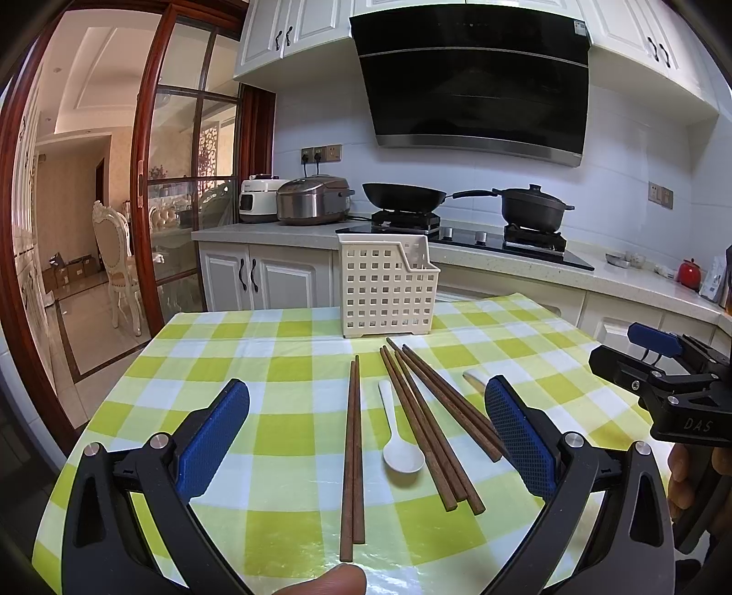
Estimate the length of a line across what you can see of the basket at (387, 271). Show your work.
Real size ≈ 14.0 cm
Edges: (342, 286), (437, 282)
Size in pixels = √((437 − 342)² + (286 − 282)²) = 95 px
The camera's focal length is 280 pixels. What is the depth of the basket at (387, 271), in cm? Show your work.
Depth = focal length × real size / size in pixels = 280 × 14.0 / 95 = 41.3 cm
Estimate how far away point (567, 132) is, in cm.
72.9
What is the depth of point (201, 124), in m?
1.09
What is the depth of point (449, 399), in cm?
29.0
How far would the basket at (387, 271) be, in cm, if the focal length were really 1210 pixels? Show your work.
Depth = focal length × real size / size in pixels = 1210 × 14.0 / 95 = 178.3 cm
